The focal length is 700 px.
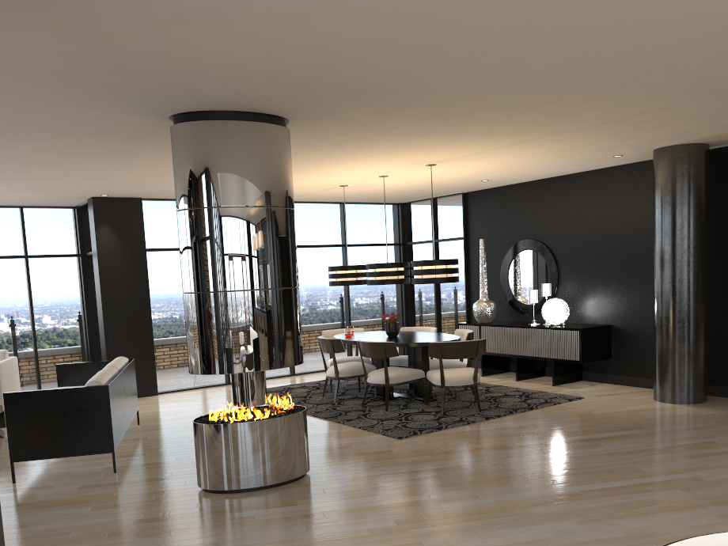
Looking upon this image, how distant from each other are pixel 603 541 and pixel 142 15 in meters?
3.55

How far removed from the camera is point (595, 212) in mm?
9061

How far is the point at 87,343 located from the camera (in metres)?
10.4

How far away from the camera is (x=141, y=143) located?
6025 mm

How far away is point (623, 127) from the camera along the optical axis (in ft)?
20.9

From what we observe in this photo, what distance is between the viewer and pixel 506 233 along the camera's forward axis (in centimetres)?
1033

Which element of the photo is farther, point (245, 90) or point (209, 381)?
point (209, 381)

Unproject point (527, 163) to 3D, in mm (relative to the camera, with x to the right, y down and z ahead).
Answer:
(1887, -1252, 8250)

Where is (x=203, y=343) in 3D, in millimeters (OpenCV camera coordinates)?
(-1152, 509, 5000)

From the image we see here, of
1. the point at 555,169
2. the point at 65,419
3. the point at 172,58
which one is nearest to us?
the point at 172,58

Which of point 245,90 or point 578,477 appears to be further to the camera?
point 578,477

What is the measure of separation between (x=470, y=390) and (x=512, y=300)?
1992mm

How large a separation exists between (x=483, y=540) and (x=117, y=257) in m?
7.11

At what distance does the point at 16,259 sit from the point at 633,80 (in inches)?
337

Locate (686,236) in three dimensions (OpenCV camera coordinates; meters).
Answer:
(3.38, -0.38, 7.40)

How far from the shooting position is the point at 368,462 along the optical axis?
568 cm

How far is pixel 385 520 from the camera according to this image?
430cm

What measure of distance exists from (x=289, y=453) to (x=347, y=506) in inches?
29.8

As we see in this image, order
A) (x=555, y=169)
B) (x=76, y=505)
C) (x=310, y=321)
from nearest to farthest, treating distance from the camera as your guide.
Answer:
(x=76, y=505) < (x=555, y=169) < (x=310, y=321)

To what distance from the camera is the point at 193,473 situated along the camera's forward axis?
560 centimetres

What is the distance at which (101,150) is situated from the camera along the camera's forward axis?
6251 mm

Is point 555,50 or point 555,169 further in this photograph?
point 555,169

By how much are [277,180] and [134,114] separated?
106 centimetres
